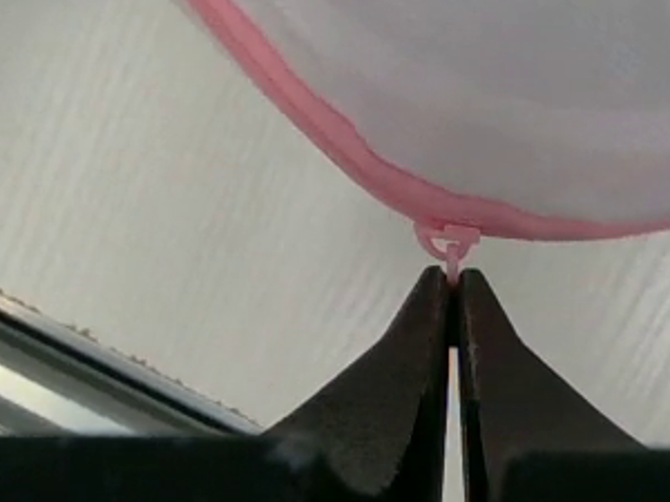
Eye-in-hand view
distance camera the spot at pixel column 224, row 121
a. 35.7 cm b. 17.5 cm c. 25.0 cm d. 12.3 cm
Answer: c.
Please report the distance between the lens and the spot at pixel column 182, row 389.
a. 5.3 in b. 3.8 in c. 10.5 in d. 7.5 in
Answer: c.
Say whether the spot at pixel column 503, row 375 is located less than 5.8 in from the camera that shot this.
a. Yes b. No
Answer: a.
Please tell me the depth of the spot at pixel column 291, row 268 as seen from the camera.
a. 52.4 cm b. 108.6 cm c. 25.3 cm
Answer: c.
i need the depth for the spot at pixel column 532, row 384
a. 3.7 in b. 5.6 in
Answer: a.
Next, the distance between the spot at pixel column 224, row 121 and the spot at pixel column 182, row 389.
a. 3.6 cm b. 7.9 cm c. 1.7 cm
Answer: b.
